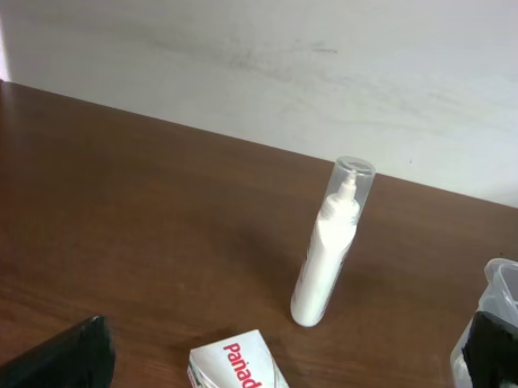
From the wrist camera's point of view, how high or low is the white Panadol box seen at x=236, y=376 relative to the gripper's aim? Down by 4.9 inches.
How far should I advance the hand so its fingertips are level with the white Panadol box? 3.4 inches.
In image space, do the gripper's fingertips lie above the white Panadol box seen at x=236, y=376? Yes.
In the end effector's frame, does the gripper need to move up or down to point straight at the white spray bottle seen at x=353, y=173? Down.
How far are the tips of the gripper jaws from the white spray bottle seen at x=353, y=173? 6.9 inches.
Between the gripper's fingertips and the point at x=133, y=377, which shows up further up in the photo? The gripper's fingertips.
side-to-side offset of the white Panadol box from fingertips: Left by 1.4 inches.
